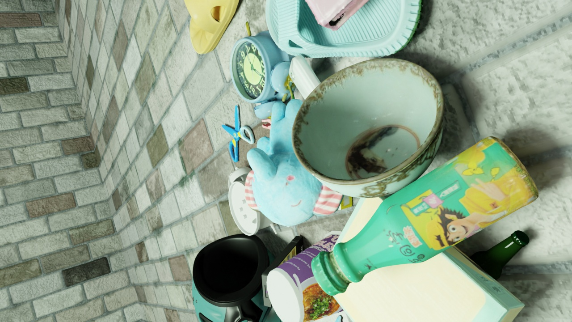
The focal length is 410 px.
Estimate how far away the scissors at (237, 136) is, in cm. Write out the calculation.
Opposite edges: (238, 105), (235, 162)
Real size parallel to the image plane: about 11.7 cm
Size in pixels = sqrt((238 - 235)^2 + (162 - 105)^2) = 57 px
Depth = focal length * real size / size in pixels = 410 * 11.7 / 57 = 84.2 cm
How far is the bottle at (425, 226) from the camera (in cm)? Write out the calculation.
Opposite edges: (319, 284), (521, 163)
Real size parallel to the image plane: about 22.3 cm
Size in pixels = sqrt((521 - 319)^2 + (284 - 163)^2) = 235 px
Depth = focal length * real size / size in pixels = 410 * 22.3 / 235 = 38.9 cm
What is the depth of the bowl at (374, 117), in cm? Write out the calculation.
Opposite edges: (293, 128), (443, 128)
Real size parallel to the image plane: about 16.5 cm
Size in pixels = 443 - 293 = 150 px
Depth = focal length * real size / size in pixels = 410 * 16.5 / 150 = 45.1 cm
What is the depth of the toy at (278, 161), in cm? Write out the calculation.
Opposite edges: (274, 102), (323, 215)
Real size parallel to the image plane: about 17.3 cm
Size in pixels = sqrt((323 - 274)^2 + (215 - 102)^2) = 123 px
Depth = focal length * real size / size in pixels = 410 * 17.3 / 123 = 57.7 cm
